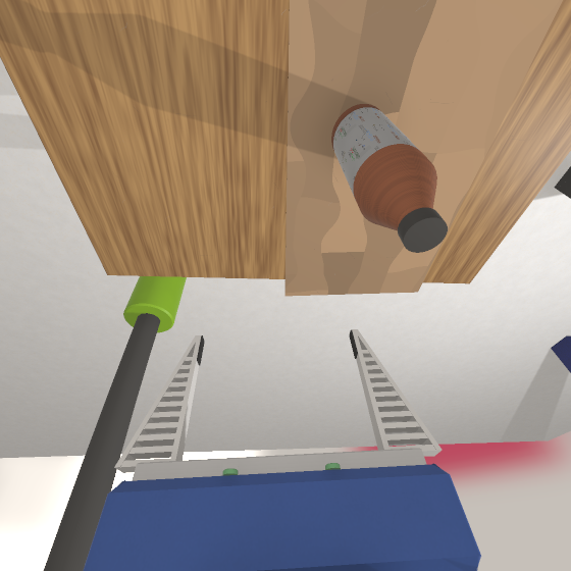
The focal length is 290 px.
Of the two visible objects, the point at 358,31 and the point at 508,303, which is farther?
the point at 508,303

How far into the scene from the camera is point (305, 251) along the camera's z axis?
47.0cm

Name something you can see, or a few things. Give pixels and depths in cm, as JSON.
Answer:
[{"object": "bottle", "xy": [388, 176], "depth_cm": 22.2}]

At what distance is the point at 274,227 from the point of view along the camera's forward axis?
43.5 cm

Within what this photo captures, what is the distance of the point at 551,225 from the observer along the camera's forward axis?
1.530 metres

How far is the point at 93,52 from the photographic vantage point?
0.281 m

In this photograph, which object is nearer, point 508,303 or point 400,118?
point 400,118

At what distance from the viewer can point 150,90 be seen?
0.999 feet

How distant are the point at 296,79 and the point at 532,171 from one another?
0.343 meters

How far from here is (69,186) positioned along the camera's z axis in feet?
1.226

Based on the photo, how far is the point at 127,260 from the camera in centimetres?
46.6

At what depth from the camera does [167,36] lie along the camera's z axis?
275 millimetres

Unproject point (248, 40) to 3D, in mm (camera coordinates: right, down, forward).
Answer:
(-36, -239, 280)

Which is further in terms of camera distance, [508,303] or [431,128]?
[508,303]

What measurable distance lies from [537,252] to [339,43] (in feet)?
6.455

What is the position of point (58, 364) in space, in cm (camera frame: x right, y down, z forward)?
(-178.0, 62.0, 225.6)

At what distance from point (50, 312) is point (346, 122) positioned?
2.194 metres

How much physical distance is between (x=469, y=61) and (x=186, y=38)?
28.9cm
